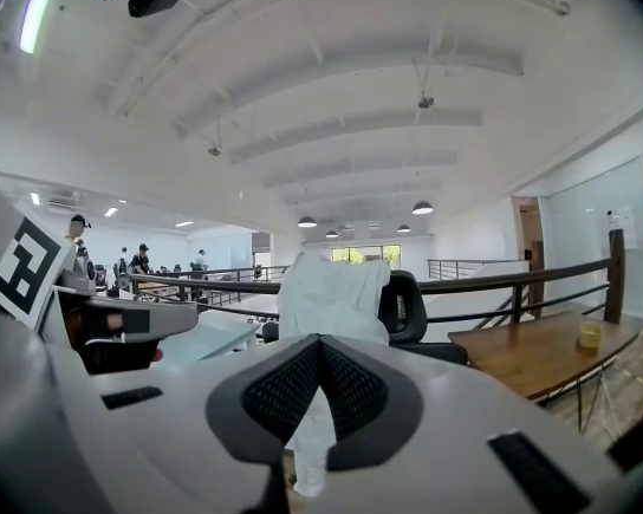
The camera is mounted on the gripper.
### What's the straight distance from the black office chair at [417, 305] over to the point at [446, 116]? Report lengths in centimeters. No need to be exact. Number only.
392

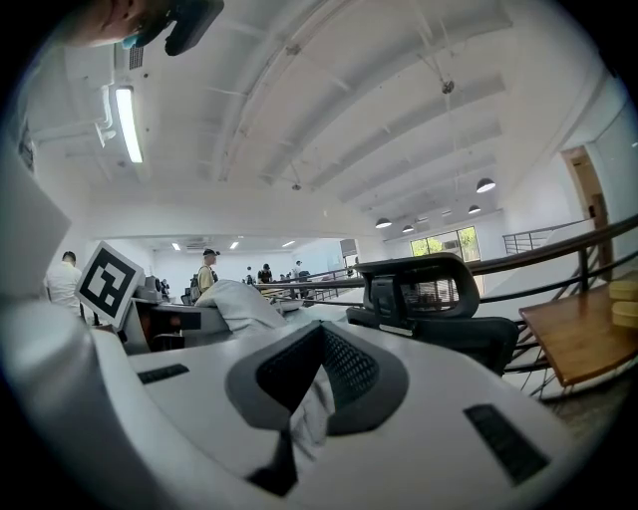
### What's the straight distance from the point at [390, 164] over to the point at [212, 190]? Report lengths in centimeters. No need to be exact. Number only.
479

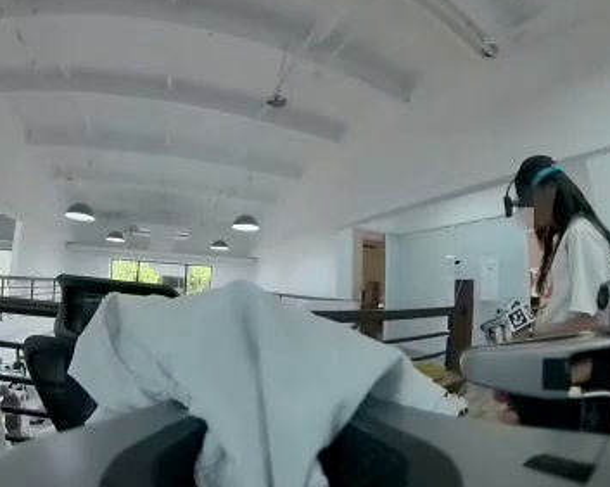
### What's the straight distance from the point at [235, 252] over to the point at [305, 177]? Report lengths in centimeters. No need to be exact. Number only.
301

